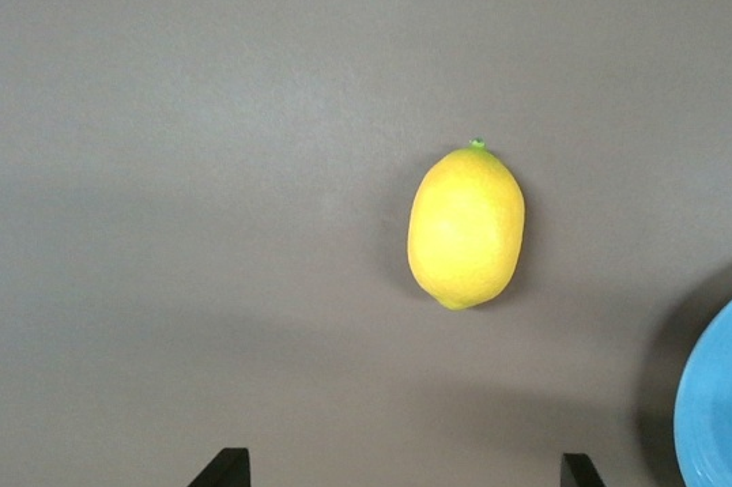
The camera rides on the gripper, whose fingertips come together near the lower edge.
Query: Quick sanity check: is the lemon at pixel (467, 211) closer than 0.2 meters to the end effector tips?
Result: yes
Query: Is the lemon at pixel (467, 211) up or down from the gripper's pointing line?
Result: up
